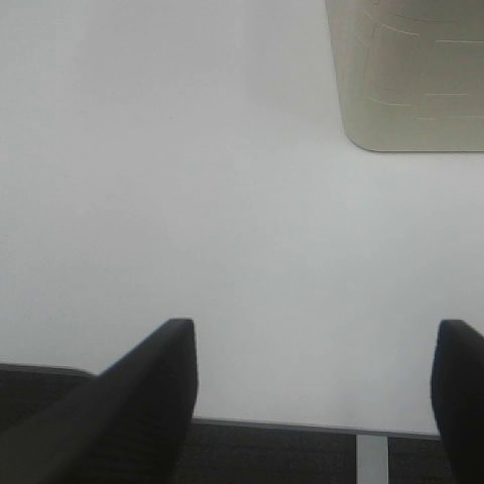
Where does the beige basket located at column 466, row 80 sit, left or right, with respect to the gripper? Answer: right
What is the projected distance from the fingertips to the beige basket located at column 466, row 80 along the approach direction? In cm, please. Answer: 23
